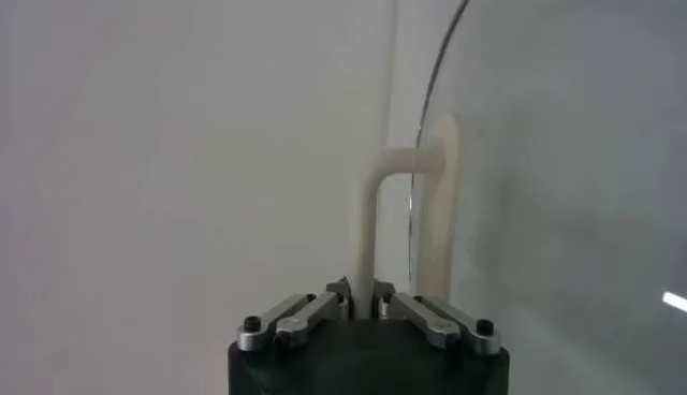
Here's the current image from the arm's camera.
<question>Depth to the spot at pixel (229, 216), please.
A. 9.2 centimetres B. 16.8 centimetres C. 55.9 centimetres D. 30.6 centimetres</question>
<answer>C. 55.9 centimetres</answer>
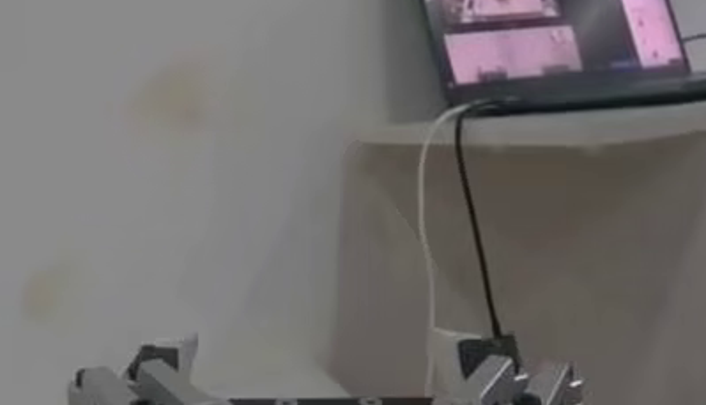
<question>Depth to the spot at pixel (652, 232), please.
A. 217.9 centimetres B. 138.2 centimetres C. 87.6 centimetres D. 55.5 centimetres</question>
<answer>C. 87.6 centimetres</answer>
